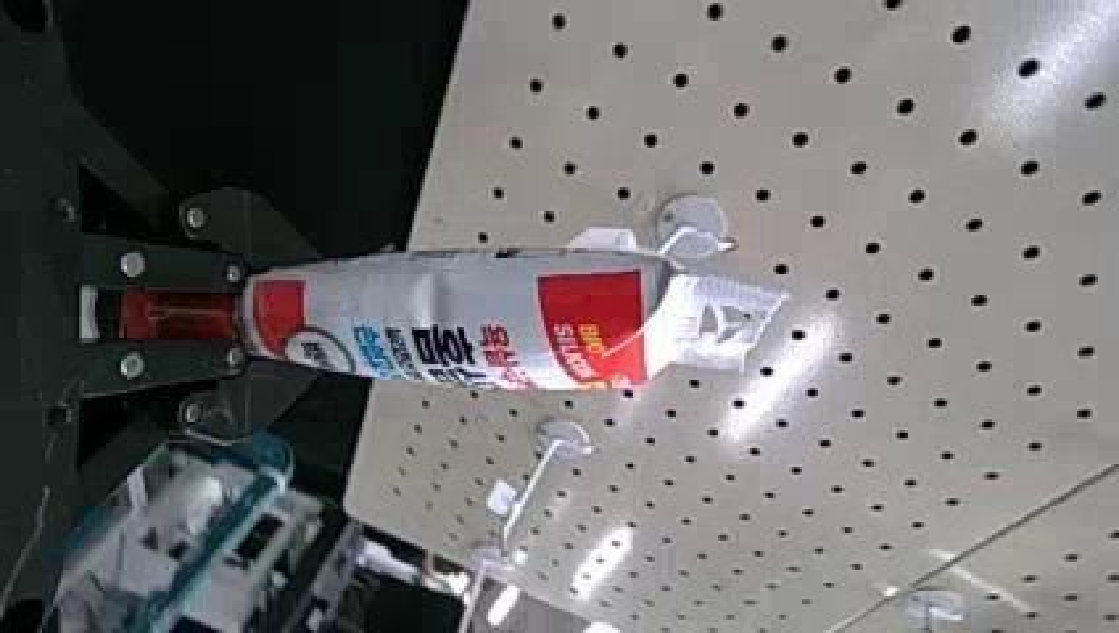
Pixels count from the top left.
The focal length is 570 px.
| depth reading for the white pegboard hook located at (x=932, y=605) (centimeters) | 39.0 |
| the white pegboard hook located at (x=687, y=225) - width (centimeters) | 3.3 |
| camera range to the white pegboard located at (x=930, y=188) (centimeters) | 24.6 |
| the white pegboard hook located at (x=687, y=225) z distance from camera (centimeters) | 27.6 |
